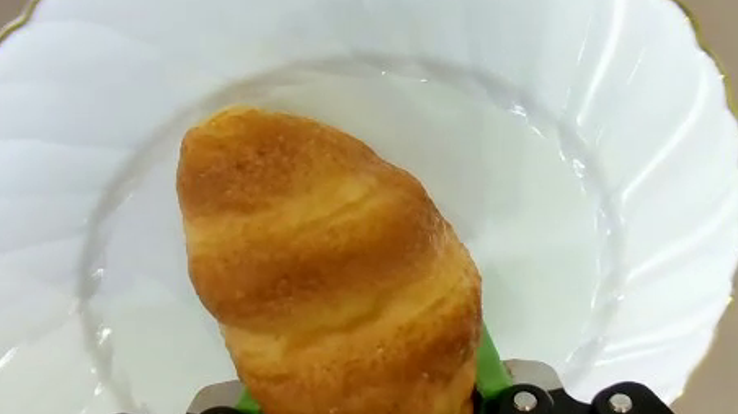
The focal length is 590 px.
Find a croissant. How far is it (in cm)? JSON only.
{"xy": [330, 295], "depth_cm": 10.1}
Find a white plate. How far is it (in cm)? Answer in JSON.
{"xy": [591, 51], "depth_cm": 11.8}
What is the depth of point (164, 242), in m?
0.135
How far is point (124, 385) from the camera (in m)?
0.153
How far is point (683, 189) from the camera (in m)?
0.136
